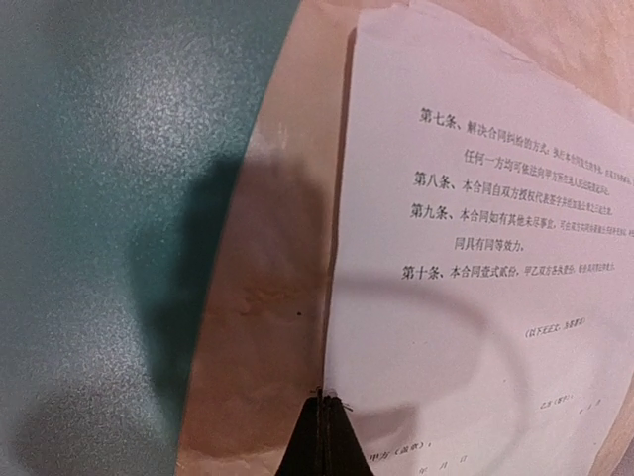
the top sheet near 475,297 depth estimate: 103 mm.
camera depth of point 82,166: 73 mm.
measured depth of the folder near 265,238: 87 mm.
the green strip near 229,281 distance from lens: Not in frame.
